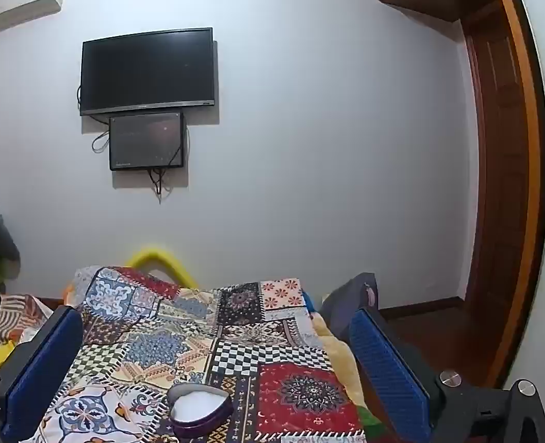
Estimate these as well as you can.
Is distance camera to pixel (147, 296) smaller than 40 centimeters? No
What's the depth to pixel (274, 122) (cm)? 164.0
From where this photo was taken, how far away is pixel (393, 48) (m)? 1.689
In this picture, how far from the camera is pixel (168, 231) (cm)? 163.8
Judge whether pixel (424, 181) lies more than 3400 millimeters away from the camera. No
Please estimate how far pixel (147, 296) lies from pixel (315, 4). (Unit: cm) 178.7
